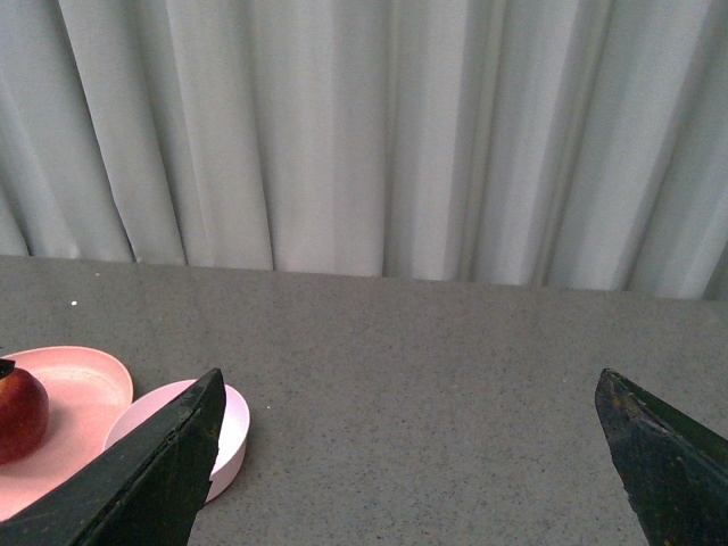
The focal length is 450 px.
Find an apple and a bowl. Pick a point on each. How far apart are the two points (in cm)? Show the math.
Apple: pixel (24, 397), depth ≈ 40.7 cm
Bowl: pixel (236, 420), depth ≈ 42.5 cm
Gap in the image plane ≈ 18.9 cm
Depth gap = 42.5 − 40.7 = 1.8 cm
Straight-line distance = √(gap in the image plane² + depth gap²) = √(18.9² + 1.8²) = 19.0 cm
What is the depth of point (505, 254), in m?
0.711
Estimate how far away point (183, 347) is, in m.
0.565
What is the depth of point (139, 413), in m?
0.418
